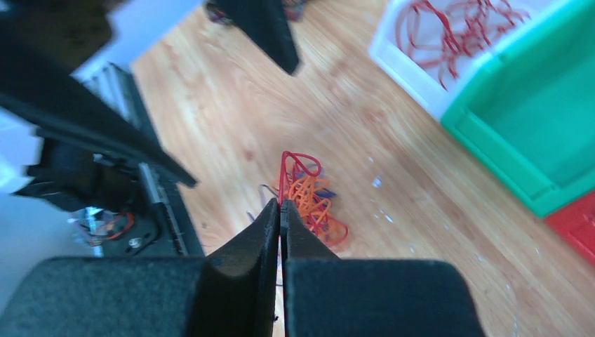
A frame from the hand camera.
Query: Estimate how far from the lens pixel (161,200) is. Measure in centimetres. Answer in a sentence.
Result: Along the camera's viewing axis, pixel (161,200) is 44.9 centimetres out.
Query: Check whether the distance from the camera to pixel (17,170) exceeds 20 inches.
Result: No
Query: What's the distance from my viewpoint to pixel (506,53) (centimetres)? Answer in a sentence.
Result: Pixel (506,53) lies at roughly 25.1 centimetres from the camera.
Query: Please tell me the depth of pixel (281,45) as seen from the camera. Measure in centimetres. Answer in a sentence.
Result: The z-distance from the camera to pixel (281,45) is 16.7 centimetres.
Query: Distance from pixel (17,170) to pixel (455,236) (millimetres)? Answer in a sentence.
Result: The straight-line distance between pixel (455,236) and pixel (17,170) is 449 millimetres.
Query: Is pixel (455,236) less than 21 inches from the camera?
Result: Yes
